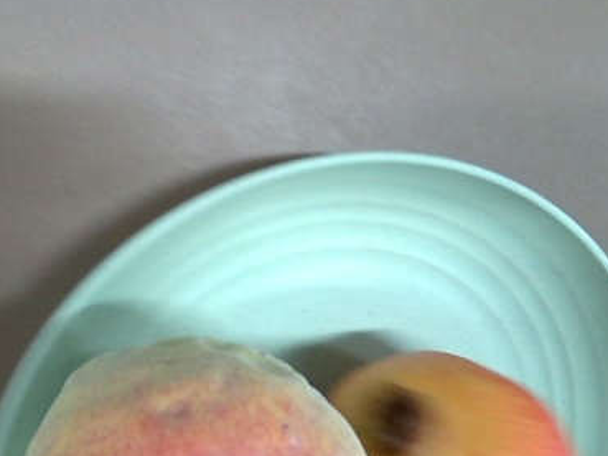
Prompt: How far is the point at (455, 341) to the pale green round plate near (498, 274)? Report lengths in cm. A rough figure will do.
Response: I'd say 3 cm.

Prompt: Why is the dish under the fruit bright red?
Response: It isn't red; it's pale green.

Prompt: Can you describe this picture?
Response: Two reddish, rounded fruits, one with a dark spot, sit on a pale mint-green plate with ridged rings, on a plain greyish-brown surface.

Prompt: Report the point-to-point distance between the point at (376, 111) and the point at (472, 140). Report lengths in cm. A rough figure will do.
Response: Straight line: 4 cm.

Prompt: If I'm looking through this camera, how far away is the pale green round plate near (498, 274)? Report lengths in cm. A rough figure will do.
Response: The pale green round plate near (498, 274) sits about 22 cm away.

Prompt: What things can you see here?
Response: Two fruits, a plate and a plain surface

